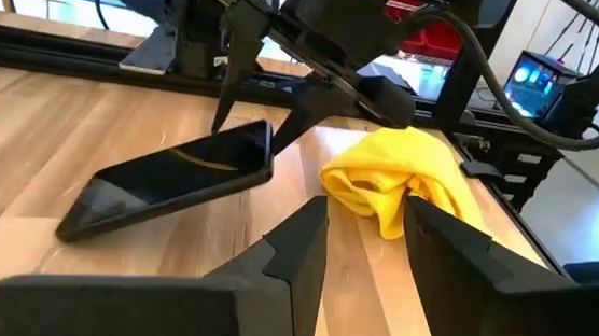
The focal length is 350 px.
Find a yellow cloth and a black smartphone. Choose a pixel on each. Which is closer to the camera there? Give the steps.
Yellow cloth: pixel (399, 161), depth ≈ 30.2 cm
Black smartphone: pixel (219, 165), depth ≈ 24.2 cm
Depths: 24.2 < 30.2
Answer: black smartphone
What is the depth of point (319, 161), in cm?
38.8
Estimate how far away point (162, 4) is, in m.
0.39
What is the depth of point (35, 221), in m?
0.24
